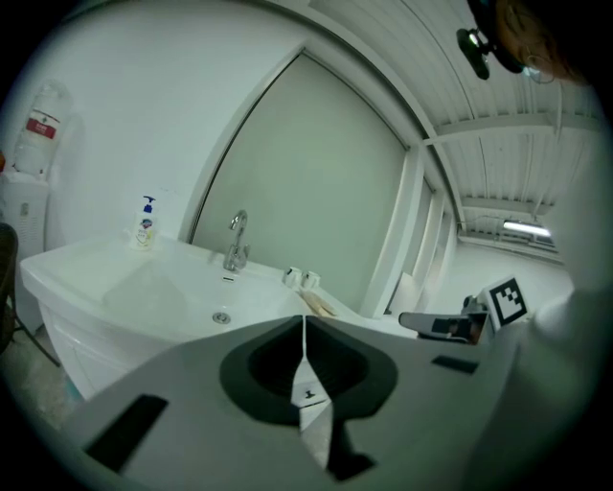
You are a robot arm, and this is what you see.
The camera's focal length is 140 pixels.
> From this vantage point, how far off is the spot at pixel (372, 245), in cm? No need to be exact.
The spot at pixel (372, 245) sits about 131 cm away.
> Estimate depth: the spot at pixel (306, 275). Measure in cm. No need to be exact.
It's 79 cm away.
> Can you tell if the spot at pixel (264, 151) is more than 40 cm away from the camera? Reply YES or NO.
YES
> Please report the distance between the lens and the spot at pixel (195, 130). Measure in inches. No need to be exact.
Somewhere near 17 in.
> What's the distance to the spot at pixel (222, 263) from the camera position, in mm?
About 587 mm from the camera.
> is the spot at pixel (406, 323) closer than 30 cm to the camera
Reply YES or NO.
YES
